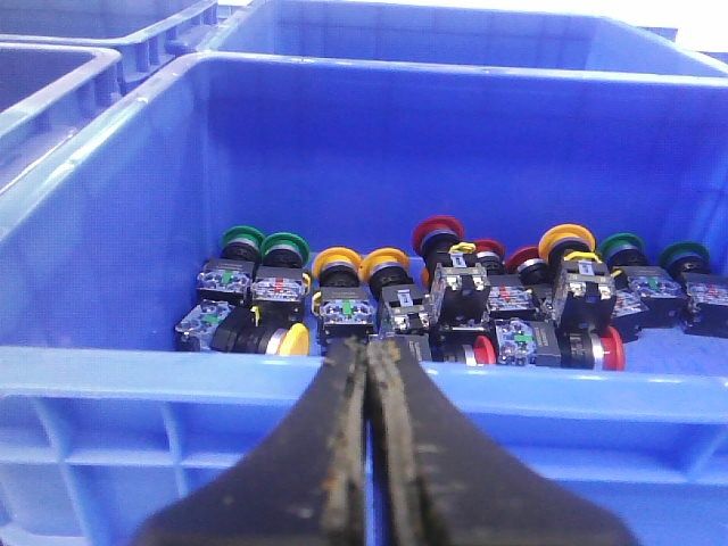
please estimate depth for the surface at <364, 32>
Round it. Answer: 0.70m
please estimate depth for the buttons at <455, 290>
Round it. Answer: 0.35m
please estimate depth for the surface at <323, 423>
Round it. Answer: 0.08m
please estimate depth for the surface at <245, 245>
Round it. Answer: 0.43m
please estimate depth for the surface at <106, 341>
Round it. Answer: 0.26m
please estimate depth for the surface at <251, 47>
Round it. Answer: 0.58m
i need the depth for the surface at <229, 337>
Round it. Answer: 0.34m
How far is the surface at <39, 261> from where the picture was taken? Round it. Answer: 0.20m
